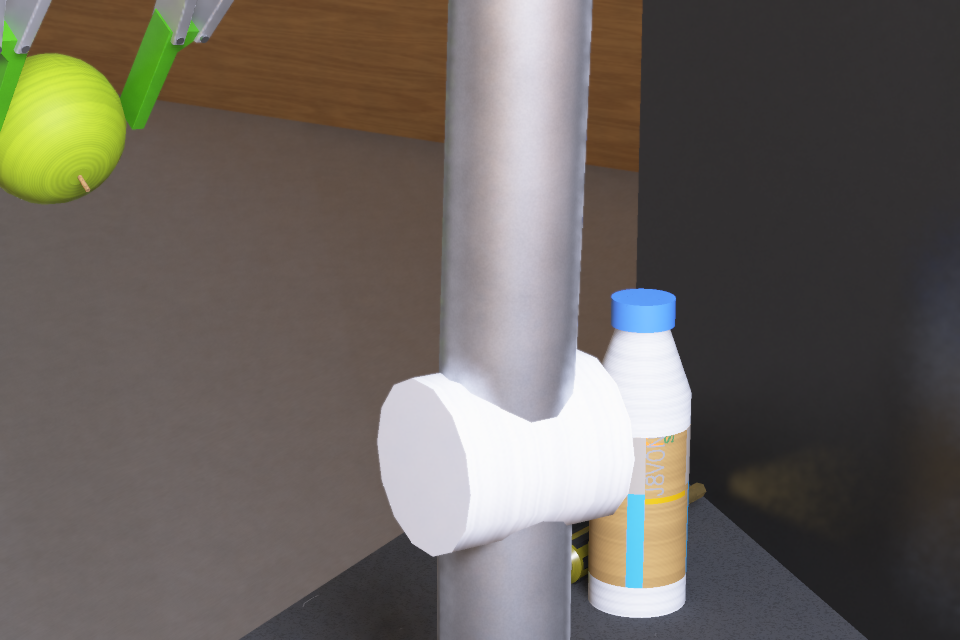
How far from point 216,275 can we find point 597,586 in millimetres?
3649

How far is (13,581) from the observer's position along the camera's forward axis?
3150 millimetres

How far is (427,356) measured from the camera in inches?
163.83

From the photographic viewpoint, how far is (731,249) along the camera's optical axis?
1.189 metres

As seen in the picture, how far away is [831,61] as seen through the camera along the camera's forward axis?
1060 millimetres

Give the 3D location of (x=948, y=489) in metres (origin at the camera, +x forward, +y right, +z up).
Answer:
(0.985, 0.200, -0.072)

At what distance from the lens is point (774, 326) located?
114.5cm

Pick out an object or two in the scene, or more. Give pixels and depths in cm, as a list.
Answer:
- bottle (658, 495): 108.0 cm

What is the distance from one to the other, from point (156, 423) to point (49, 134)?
2662 millimetres

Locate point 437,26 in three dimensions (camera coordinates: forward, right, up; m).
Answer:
(5.898, -0.108, 0.749)

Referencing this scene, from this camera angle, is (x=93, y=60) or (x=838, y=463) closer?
(x=838, y=463)

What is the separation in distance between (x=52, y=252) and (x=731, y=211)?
12.565 feet

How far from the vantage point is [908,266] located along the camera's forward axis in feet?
3.294

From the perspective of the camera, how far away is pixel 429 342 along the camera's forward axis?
13.930 feet

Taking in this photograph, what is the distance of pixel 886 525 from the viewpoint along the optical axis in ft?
3.427

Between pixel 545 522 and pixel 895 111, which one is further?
pixel 895 111

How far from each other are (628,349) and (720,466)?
180mm

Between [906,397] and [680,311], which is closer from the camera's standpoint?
[906,397]
